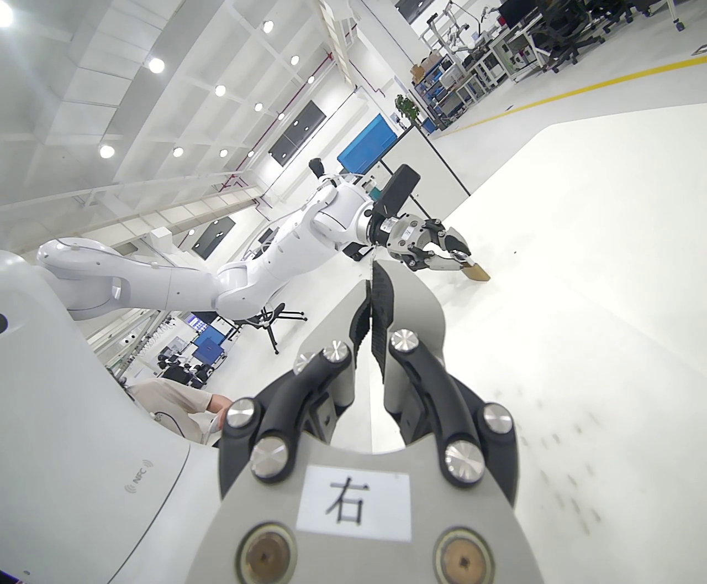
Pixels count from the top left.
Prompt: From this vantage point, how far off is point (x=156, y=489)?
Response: 28.8 cm

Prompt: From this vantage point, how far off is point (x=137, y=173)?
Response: 412.5 cm

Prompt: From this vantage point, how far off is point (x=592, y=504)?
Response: 14.9 cm

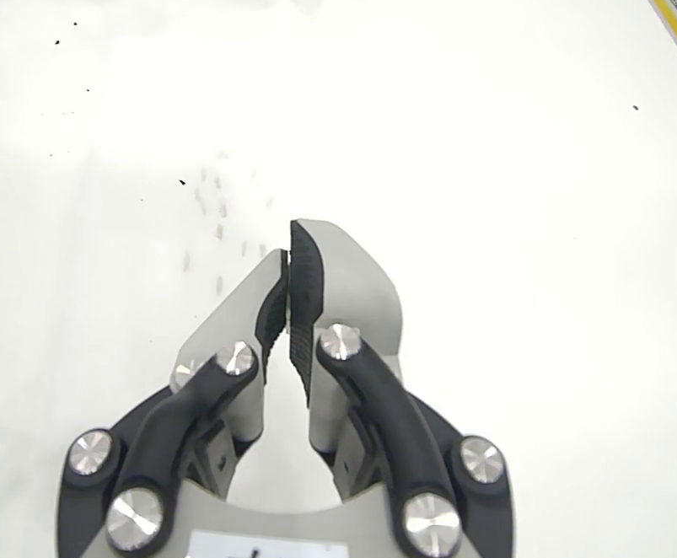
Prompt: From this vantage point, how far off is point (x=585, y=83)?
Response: 32.4 cm

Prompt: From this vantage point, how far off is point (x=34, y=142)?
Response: 20.0 cm

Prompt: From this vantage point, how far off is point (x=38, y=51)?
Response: 22.3 cm

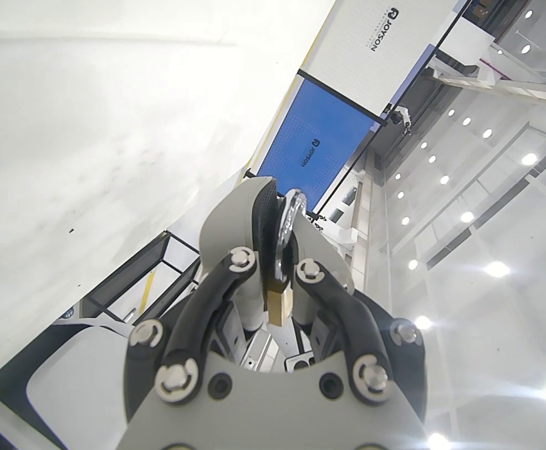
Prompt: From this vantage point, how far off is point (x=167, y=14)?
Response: 16.0 cm

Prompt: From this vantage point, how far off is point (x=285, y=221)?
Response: 11.6 cm

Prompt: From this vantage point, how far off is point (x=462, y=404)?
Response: 385.2 cm

